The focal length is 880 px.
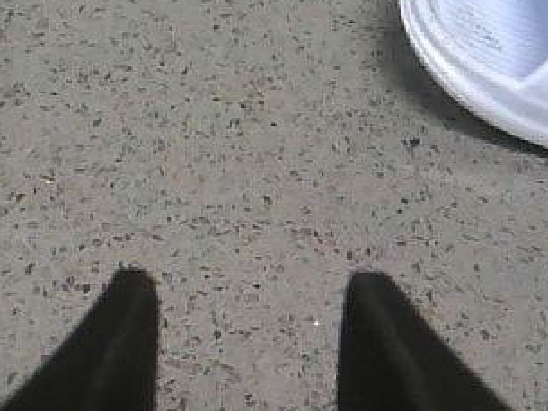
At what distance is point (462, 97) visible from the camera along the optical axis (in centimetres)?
27.5

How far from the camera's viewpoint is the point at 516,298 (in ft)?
0.865

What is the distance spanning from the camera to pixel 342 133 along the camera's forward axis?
0.928 feet

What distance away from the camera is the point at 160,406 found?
0.740 ft

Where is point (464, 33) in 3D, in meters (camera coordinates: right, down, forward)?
(0.062, -0.056, 0.286)

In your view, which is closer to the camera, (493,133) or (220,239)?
(220,239)

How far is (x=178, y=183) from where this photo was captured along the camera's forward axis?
26.0 centimetres

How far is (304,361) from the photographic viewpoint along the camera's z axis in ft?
0.786

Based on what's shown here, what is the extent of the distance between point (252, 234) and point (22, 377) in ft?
0.238

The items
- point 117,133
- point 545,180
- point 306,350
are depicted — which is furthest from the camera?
point 545,180

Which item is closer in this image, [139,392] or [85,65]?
[139,392]

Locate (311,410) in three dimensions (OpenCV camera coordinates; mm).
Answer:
(9, 51, 233)

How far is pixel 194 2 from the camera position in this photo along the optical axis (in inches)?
11.83

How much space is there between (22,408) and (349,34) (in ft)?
0.801

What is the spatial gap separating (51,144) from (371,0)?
0.131 meters

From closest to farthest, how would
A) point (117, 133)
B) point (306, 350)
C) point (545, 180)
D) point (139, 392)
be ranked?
point (139, 392) → point (306, 350) → point (117, 133) → point (545, 180)

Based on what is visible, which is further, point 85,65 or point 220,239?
point 85,65

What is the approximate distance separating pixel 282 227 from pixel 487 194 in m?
0.069

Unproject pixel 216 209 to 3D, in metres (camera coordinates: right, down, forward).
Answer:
(-0.017, 0.001, 0.258)

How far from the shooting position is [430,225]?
27.1 centimetres

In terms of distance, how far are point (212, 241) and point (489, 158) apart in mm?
98

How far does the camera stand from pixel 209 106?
278 millimetres
